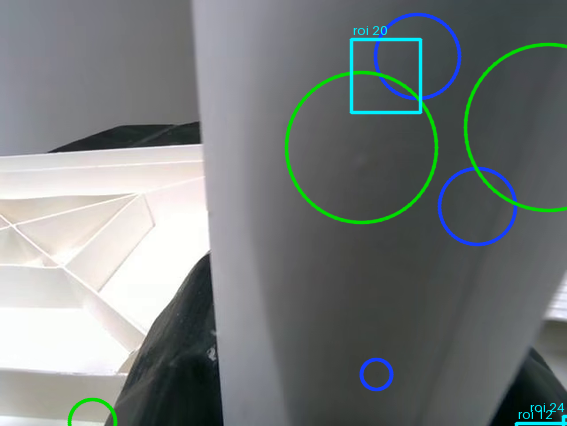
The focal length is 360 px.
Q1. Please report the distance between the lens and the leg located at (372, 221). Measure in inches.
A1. approx. 2.2 in

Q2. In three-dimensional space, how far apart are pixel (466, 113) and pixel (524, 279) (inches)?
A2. approx. 1.3 in

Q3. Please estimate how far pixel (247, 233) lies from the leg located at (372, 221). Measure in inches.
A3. approx. 0.9 in

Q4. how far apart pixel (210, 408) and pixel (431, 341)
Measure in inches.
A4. approx. 1.6 in

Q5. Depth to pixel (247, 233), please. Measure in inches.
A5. approx. 2.5 in

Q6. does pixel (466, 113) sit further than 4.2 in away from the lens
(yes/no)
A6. no

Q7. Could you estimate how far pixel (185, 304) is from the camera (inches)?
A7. approx. 2.6 in

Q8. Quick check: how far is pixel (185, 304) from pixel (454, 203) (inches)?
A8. approx. 2.0 in

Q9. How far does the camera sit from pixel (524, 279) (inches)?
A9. approx. 2.4 in

